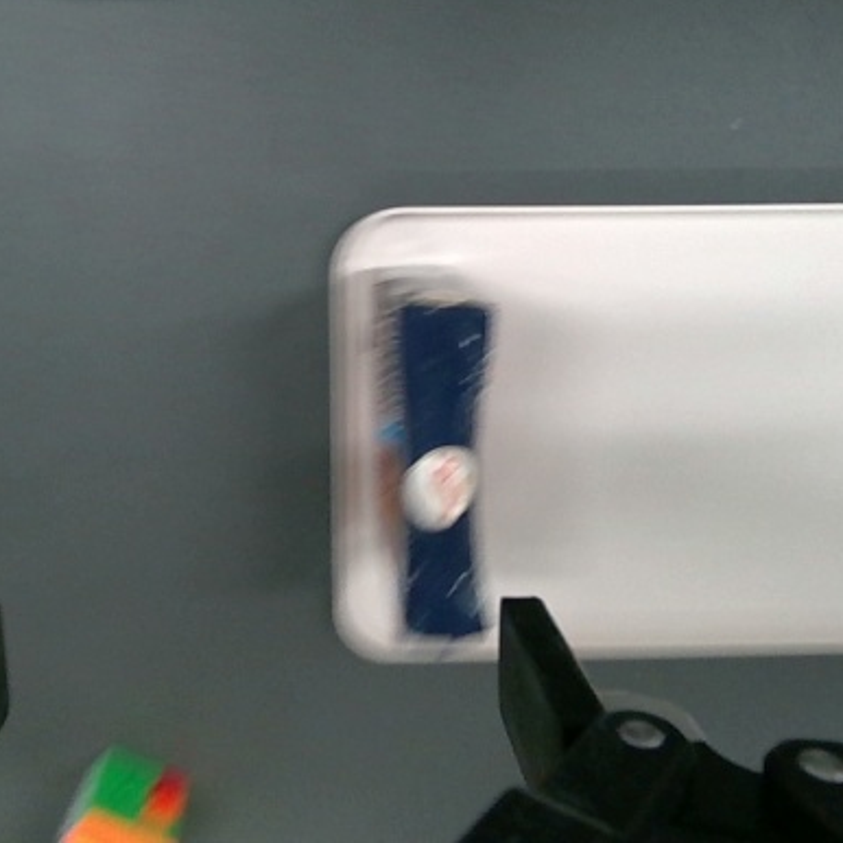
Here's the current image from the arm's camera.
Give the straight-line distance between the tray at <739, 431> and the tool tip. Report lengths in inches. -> ~15.3 inches.
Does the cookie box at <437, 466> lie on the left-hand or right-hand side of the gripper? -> Right.
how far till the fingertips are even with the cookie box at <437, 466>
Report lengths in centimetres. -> ~22.8 centimetres.
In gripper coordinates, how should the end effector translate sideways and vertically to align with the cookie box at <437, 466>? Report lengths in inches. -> 2.9 inches right; 2.0 inches down.
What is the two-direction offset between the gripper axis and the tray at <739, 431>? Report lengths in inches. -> 9.8 inches right; 2.0 inches down.
